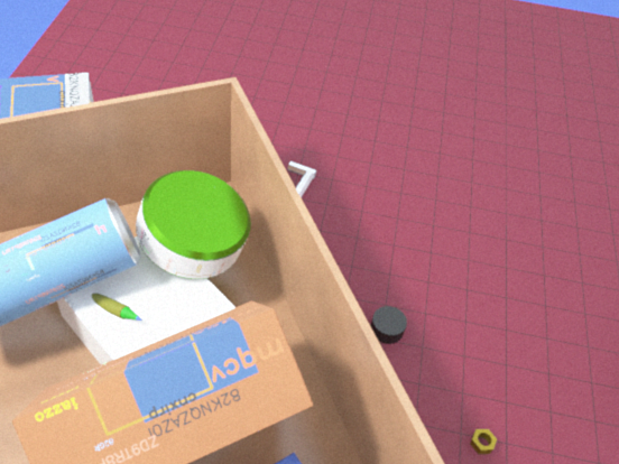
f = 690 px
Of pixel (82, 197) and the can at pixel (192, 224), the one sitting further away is pixel (82, 197).
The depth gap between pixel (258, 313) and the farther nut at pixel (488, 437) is 114 millimetres.
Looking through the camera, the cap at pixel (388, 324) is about 562 millimetres away.
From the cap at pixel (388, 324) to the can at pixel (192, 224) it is 178 millimetres.
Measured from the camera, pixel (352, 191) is 678 millimetres away.
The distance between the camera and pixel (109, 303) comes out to 502 millimetres.
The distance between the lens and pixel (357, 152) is 714 millimetres.
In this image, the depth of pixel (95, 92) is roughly 740 millimetres.
